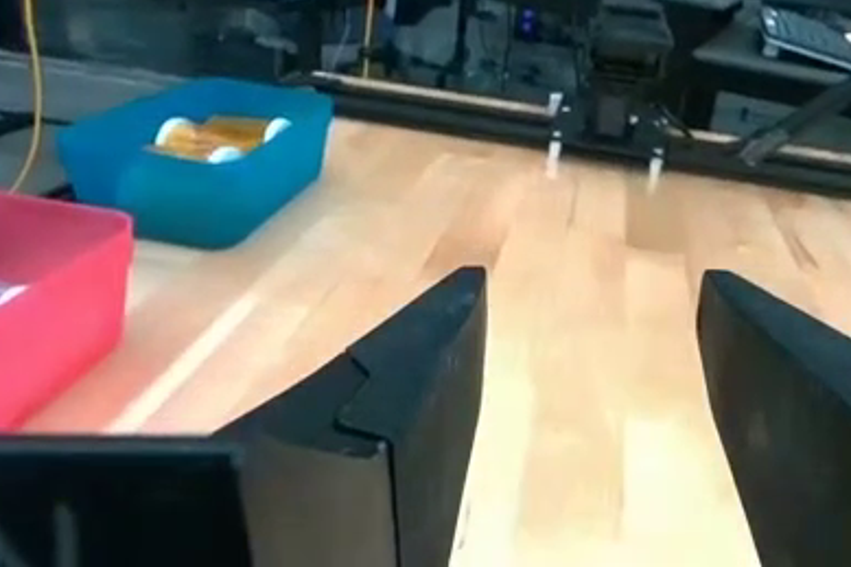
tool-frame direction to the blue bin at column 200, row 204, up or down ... Down
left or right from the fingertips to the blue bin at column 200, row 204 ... Left
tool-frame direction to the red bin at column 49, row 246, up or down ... Down
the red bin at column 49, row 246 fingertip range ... 39 cm
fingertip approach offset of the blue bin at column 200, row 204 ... 34 cm
